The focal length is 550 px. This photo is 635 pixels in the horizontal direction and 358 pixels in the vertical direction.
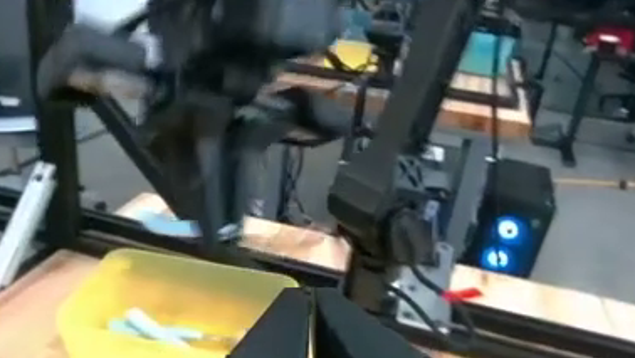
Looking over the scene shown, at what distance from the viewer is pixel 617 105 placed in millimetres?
3945

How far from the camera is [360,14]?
1425mm

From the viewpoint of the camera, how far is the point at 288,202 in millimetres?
1712

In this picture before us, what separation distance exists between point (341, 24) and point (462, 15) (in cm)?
23.6

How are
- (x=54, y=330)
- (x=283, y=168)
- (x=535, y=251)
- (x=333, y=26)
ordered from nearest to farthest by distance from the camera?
1. (x=333, y=26)
2. (x=54, y=330)
3. (x=283, y=168)
4. (x=535, y=251)

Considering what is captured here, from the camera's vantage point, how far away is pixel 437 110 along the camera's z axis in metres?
0.530

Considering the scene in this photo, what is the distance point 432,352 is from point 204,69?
376mm

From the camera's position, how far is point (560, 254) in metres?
2.537

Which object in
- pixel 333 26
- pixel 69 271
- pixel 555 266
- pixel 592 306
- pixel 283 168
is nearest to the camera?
pixel 333 26

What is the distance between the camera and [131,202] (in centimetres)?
74.1

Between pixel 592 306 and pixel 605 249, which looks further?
pixel 605 249

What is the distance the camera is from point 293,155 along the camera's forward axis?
166.5 centimetres

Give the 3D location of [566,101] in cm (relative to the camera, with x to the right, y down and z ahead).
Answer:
(168.5, -51.6, 391.6)

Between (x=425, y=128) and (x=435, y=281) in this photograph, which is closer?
(x=425, y=128)

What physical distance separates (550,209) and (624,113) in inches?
97.91

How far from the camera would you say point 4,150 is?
244.6 centimetres

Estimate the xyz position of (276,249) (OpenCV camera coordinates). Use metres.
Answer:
(-0.053, 0.090, 0.684)

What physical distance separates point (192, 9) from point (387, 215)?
0.282 m

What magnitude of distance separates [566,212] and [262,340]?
10.533 ft

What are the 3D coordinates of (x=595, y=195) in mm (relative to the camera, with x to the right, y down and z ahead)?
(1589, 105, 3281)

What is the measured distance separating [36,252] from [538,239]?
5.605 ft

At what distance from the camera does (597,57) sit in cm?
364.8
